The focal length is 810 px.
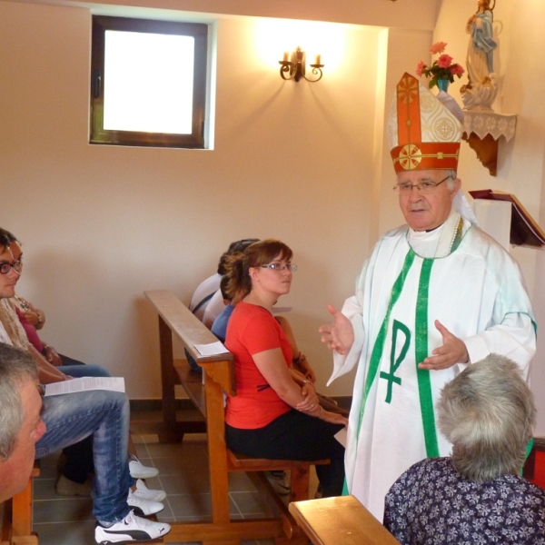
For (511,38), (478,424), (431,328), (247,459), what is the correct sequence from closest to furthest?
(478,424) < (431,328) < (247,459) < (511,38)

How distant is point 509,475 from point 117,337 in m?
3.83

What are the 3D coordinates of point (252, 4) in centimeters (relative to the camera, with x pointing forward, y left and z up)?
(494, 12, 163)

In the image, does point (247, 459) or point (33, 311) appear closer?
point (247, 459)

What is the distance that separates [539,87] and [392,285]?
162 centimetres

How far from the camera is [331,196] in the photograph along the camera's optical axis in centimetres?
540

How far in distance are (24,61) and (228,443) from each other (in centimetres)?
283

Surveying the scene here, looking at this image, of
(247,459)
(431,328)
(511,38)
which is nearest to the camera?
(431,328)

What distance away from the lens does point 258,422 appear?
3.22 metres

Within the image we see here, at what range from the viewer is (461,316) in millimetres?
2566

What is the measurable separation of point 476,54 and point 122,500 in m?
2.68

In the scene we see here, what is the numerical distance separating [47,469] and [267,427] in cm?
163

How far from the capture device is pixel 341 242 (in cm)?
545

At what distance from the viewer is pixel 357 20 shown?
5039 millimetres

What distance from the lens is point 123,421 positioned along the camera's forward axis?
3270mm

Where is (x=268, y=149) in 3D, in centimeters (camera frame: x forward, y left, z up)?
(526, 3, 80)

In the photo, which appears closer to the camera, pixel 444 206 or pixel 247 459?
pixel 444 206

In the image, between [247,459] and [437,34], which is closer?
[247,459]

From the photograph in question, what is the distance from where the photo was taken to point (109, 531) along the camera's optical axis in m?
3.17

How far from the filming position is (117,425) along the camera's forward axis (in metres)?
3.24

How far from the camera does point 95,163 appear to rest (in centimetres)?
505

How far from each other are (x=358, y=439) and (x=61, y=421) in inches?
46.0

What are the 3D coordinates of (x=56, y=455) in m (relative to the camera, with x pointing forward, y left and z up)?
(4.57, 1.21, -1.03)
